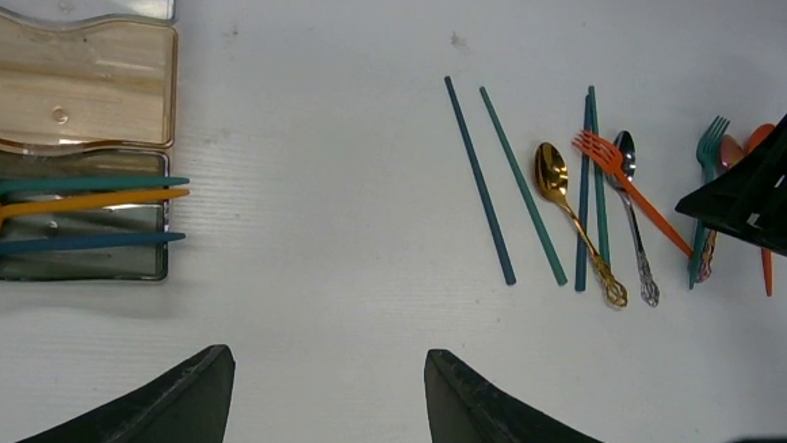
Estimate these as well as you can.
> With respect to the TCP, which is closer, the orange fork at (631, 188) or the container at (49, 67)?
1) the orange fork
2) the container
2
> Looking down from my wrist, is the gold spoon at (577, 222) off to my left?
1) No
2) Yes
1
> left or right of the jaws: the silver spoon at (635, 222)
1) right
2) left
1
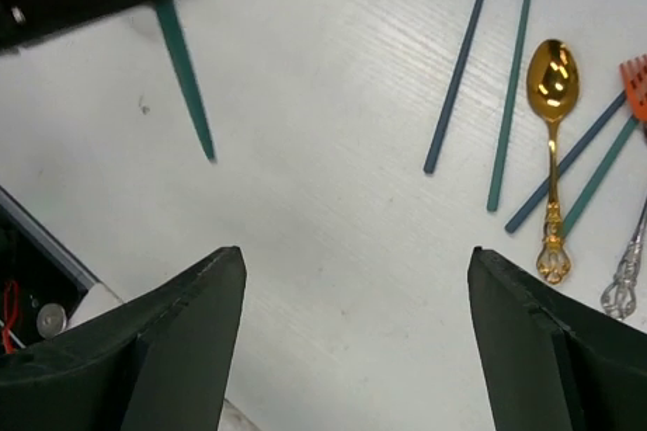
> Looking down from my wrist, is the silver spoon at (622, 288) off to my left?
1) Yes
2) No
2
> left or right of the jaws: the gold spoon at (553, 117)
1) left
2) right
2
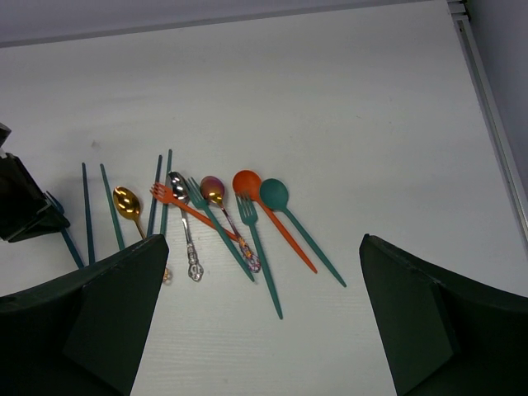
> Looking down from my wrist, is the gold spoon at (126, 201) off to my left?
1) No
2) Yes
2
> left or right of the jaws: the teal spoon at (275, 193)
1) left
2) right
2
